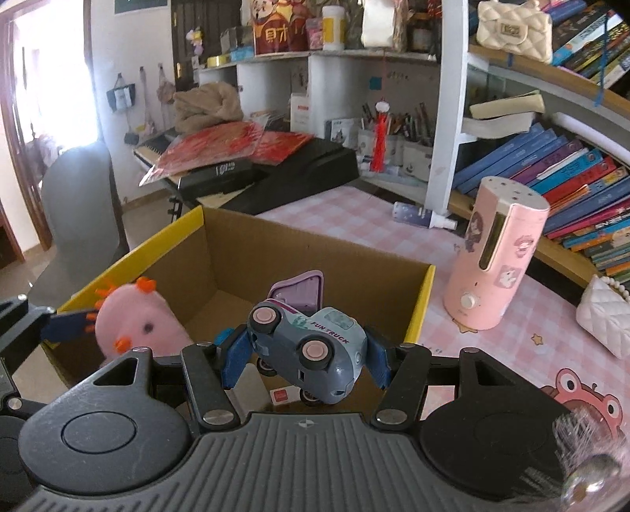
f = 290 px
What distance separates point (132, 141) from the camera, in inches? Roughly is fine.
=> 76 inches.
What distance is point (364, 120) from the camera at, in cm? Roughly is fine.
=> 76 centimeters.
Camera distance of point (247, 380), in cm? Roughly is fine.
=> 22 centimeters.
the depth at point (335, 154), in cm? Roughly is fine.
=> 63 centimeters.
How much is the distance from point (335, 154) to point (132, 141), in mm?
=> 2092 millimeters.
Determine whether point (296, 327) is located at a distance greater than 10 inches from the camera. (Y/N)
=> N.
